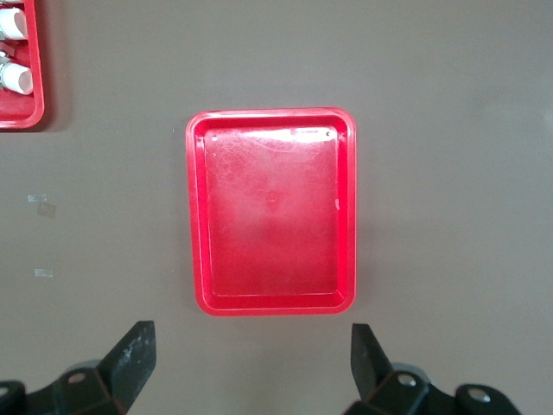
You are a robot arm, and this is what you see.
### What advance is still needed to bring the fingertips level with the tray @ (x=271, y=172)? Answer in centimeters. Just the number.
40.7

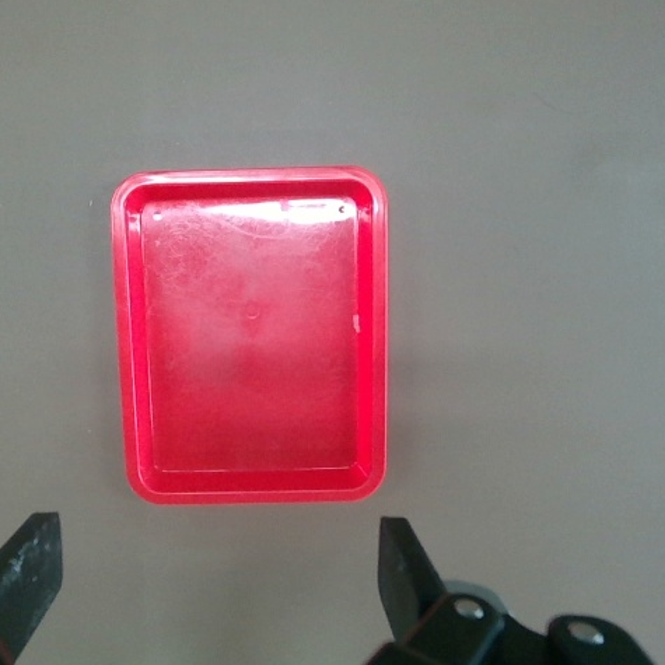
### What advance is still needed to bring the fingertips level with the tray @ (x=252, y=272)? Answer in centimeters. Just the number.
40.7

